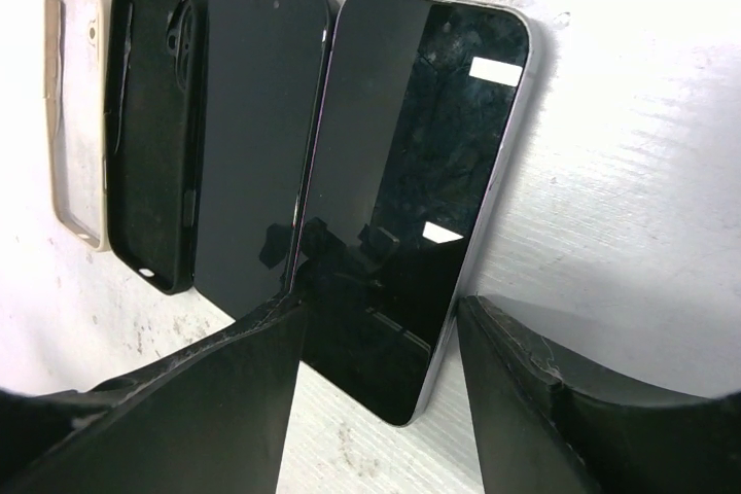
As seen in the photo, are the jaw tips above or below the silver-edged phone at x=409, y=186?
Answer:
The jaw tips appear below the silver-edged phone at x=409, y=186 in the photo.
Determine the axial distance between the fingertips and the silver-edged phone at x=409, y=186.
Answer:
Ignoring sideways offset, the silver-edged phone at x=409, y=186 is ahead of the fingertips along the gripper's axis by 1.0 in.
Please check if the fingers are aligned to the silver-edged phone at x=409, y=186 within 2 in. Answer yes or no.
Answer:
Yes
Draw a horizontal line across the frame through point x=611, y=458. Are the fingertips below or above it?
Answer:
In the frame, the fingertips are above point x=611, y=458.
